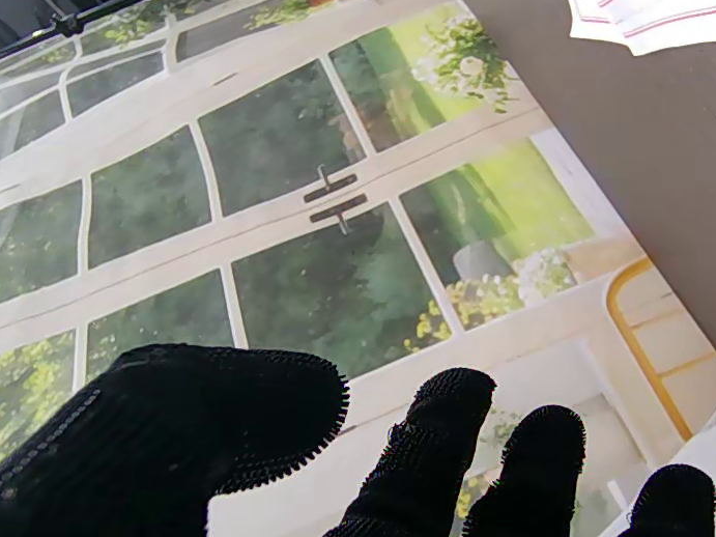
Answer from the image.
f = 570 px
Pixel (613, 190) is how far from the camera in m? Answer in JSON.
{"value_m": 0.560}
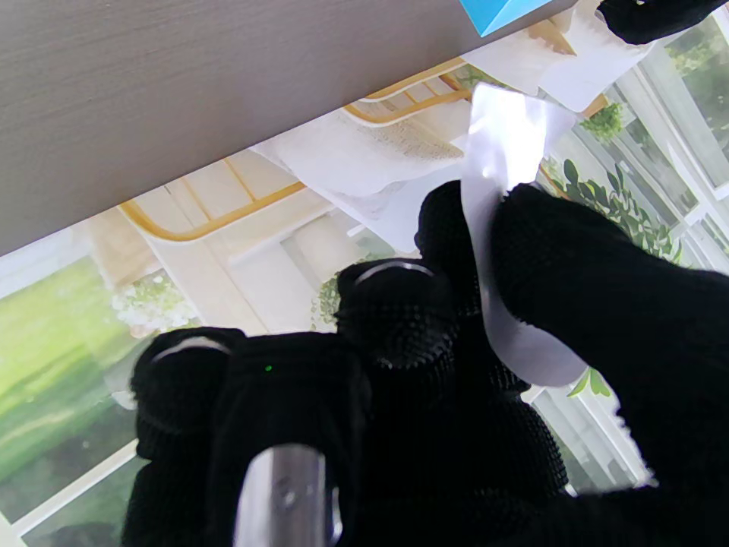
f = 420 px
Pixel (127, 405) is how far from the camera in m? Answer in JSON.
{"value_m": 0.393}
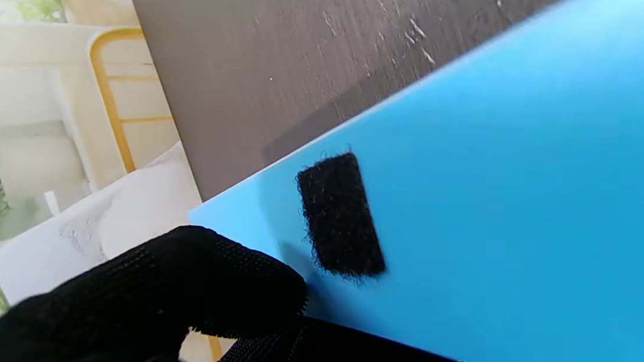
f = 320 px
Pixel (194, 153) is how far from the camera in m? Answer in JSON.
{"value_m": 0.362}
